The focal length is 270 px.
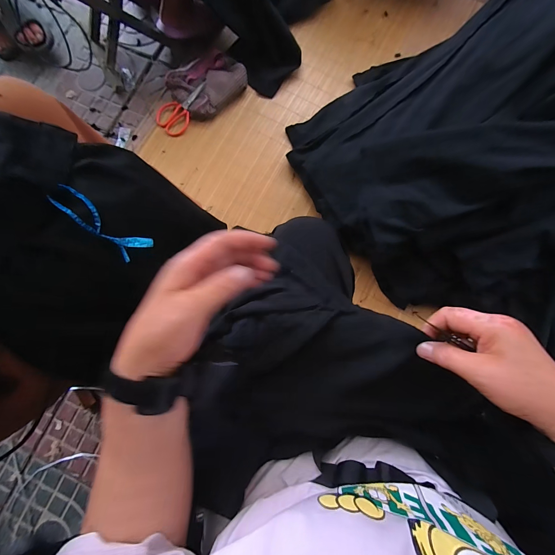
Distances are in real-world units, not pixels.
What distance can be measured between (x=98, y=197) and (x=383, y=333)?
41.7 cm

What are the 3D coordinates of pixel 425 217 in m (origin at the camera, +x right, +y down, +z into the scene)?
(0.341, -0.137, 0.629)

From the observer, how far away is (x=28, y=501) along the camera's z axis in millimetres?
749

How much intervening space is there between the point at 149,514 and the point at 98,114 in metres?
1.149

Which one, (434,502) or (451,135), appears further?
(451,135)

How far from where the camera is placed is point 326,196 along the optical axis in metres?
0.732

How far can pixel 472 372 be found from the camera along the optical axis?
240 mm

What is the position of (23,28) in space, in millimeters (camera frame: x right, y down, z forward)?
(-823, -807, 884)

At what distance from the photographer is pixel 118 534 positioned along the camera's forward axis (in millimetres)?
230

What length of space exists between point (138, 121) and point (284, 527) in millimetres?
1131

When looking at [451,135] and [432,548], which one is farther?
[451,135]

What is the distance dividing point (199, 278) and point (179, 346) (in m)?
0.058

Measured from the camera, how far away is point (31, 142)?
13.21 inches

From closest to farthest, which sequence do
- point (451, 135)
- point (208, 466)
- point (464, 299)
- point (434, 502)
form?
point (434, 502) < point (208, 466) < point (451, 135) < point (464, 299)

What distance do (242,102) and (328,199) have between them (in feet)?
1.631

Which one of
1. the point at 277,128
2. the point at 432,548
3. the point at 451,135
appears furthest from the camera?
the point at 277,128

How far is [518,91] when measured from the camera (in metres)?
0.553

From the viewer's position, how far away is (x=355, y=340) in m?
0.296

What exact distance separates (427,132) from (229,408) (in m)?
0.653

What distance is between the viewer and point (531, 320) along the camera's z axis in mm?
730

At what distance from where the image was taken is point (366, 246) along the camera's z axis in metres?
0.658

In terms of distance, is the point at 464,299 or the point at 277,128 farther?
the point at 277,128

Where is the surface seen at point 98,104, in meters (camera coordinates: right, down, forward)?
(-0.617, -0.597, 0.942)
